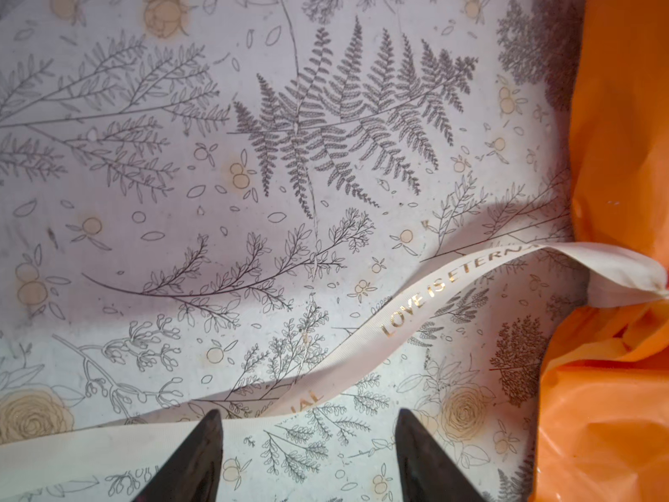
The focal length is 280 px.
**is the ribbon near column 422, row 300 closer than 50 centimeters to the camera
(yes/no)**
Yes.

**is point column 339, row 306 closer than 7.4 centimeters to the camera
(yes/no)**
No.

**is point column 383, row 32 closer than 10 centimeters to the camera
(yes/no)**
No.

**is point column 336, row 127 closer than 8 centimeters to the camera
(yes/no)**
No.

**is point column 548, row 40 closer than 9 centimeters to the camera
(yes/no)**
No.

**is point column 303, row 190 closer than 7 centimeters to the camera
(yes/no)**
No.

